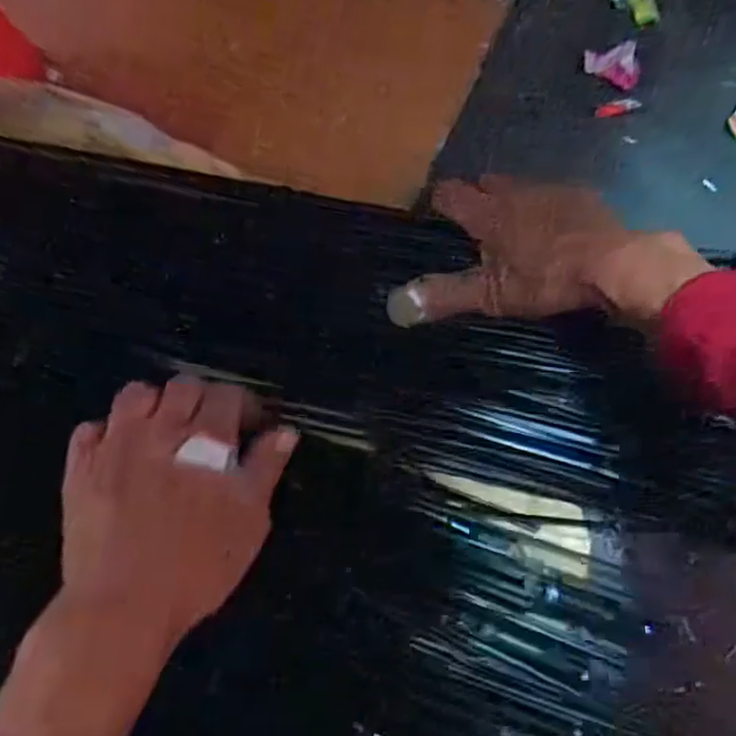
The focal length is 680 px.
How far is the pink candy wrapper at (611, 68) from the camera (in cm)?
49.0
